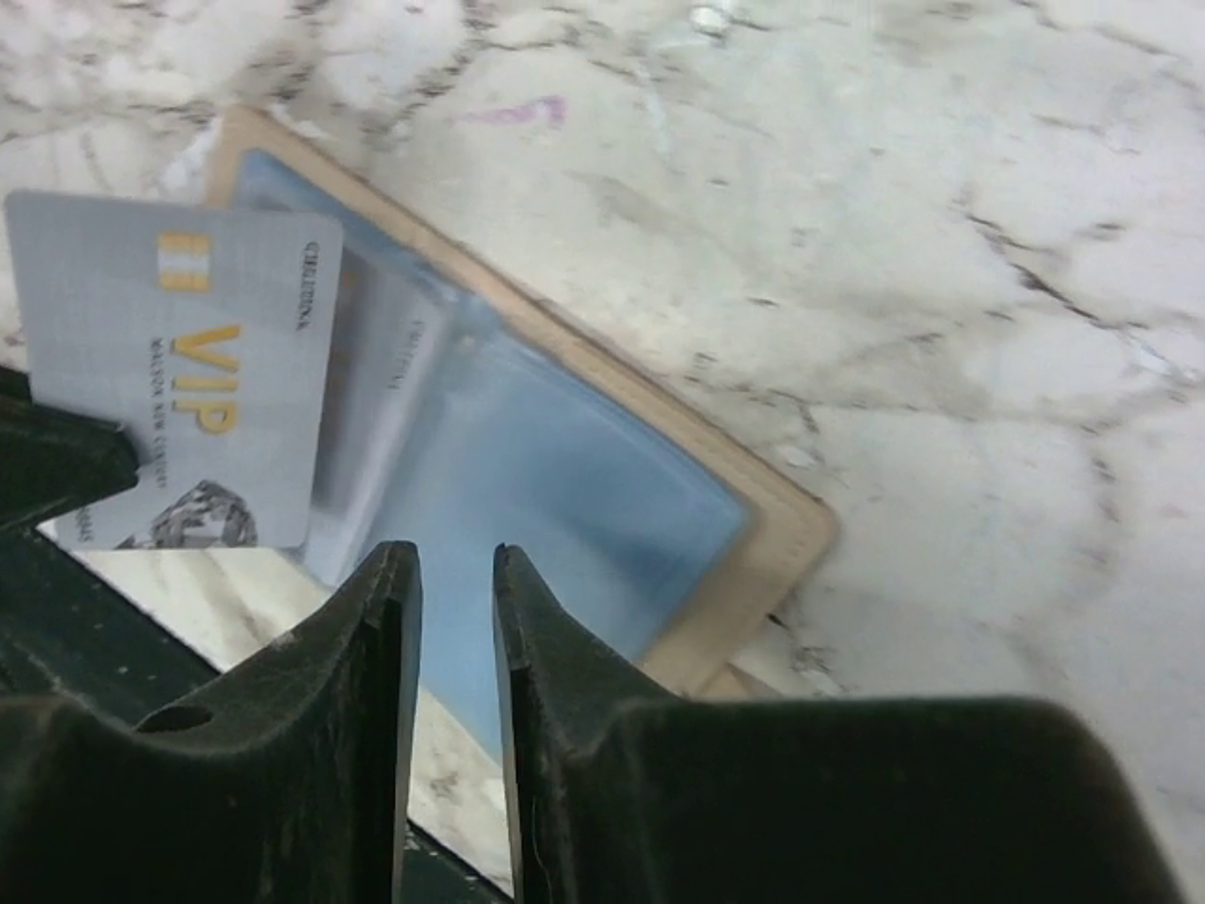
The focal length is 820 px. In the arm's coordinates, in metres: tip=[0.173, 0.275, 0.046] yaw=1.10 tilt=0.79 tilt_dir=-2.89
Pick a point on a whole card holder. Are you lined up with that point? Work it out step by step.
Whole card holder: at (503, 441)
Going straight down, the gripper lands at: (543, 505)
Offset right in the picture ≈ -0.010 m
Offset up in the picture ≈ 0.013 m
Picture right, in the arm's axes = (cos(yaw), sin(yaw)) = (cos(1.10), sin(1.10)) = (0.454, 0.891)
Picture up, in the arm's axes = (-sin(yaw), cos(yaw)) = (-0.891, 0.454)
Move = offset right · picture right + offset up · picture up = -0.010 · (0.454, 0.891) + 0.013 · (-0.891, 0.454) = (-0.016, -0.003) m
Goal = tip + move = (0.173, 0.275) + (-0.016, -0.003) = (0.157, 0.272) m
Distance to move = √((-0.016)² + (-0.003)²) = 0.016 m
Lined up (within 0.02 m)? 0.016 < 0.02, so yes
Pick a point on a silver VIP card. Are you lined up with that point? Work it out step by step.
Silver VIP card: at (176, 296)
Going straight down, the gripper lands at: (543, 505)
Offset right in the picture ≈ -0.045 m
Offset up in the picture ≈ 0.047 m
Picture right, in the arm's axes = (cos(yaw), sin(yaw)) = (cos(1.10), sin(1.10)) = (0.454, 0.891)
Picture up, in the arm's axes = (-sin(yaw), cos(yaw)) = (-0.891, 0.454)
Move = offset right · picture right + offset up · picture up = -0.045 · (0.454, 0.891) + 0.047 · (-0.891, 0.454) = (-0.062, -0.019) m
Goal = tip + move = (0.173, 0.275) + (-0.062, -0.019) = (0.111, 0.256) m
Distance to move = √((-0.062)² + (-0.019)²) = 0.065 m
Lined up (within 0.02 m)? 0.065 ≥ 0.02, so no
